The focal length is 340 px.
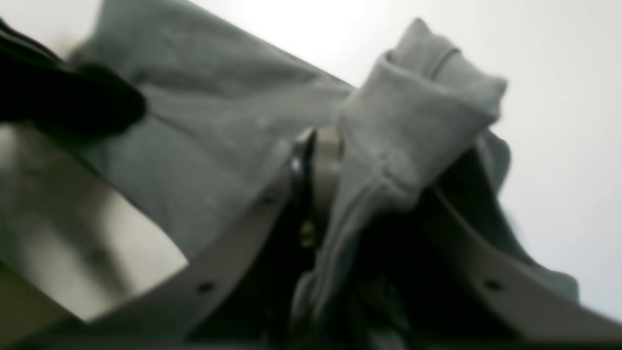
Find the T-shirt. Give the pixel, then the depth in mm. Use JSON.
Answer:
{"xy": [205, 103], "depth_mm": 216}

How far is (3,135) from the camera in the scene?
272mm

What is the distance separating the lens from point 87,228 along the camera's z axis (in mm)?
266

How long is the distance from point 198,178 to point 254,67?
80 mm

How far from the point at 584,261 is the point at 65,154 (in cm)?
36.3

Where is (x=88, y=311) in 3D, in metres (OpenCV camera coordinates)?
(-0.163, 0.101, 0.270)

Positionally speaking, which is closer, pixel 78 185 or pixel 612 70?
pixel 612 70

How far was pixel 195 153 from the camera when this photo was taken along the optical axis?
225 mm

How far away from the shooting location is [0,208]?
278mm

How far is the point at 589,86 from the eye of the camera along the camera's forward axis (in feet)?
0.642

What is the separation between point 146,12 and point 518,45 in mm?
233

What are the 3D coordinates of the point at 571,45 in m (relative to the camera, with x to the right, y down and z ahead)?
(0.164, -0.081, 0.196)

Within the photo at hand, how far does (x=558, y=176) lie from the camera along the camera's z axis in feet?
0.666

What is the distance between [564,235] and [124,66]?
29.6 cm

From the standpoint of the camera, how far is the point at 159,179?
0.793 feet

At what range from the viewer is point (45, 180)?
269 mm
